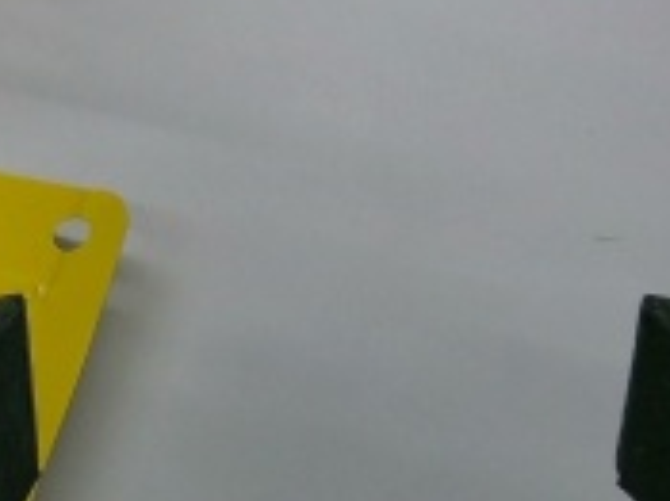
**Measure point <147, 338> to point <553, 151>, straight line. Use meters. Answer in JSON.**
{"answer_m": 0.109}

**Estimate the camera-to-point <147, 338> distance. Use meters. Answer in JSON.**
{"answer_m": 0.148}

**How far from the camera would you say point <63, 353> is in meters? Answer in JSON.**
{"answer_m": 0.129}

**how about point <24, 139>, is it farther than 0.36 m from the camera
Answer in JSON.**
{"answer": false}

